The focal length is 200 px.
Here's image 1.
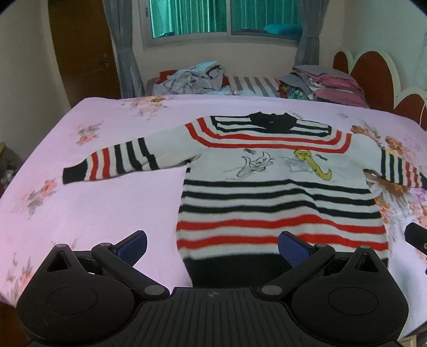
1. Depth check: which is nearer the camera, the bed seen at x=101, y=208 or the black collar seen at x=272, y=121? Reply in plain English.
Comparing the bed seen at x=101, y=208 and the black collar seen at x=272, y=121, the smaller distance from the camera belongs to the bed.
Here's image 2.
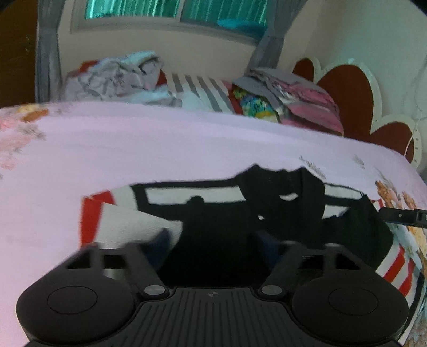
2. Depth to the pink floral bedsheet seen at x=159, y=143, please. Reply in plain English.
The scene depth at the pink floral bedsheet seen at x=159, y=143 is 270 mm.
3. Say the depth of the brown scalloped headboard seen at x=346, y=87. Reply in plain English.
From the look of it, the brown scalloped headboard seen at x=346, y=87 is 1096 mm from the camera.
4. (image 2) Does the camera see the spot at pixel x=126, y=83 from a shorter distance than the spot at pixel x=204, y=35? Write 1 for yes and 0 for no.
1
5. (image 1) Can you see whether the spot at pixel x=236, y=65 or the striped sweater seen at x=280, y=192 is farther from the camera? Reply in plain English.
Of the spot at pixel x=236, y=65 and the striped sweater seen at x=280, y=192, the one sitting further away is the spot at pixel x=236, y=65.
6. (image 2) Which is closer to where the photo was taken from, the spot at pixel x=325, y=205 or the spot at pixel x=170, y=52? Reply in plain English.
Out of the spot at pixel x=325, y=205 and the spot at pixel x=170, y=52, closest to the camera is the spot at pixel x=325, y=205.
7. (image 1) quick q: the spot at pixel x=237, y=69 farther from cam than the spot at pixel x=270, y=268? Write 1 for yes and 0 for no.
1
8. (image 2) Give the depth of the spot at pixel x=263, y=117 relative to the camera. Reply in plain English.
The image puts the spot at pixel x=263, y=117 at a depth of 997 mm.
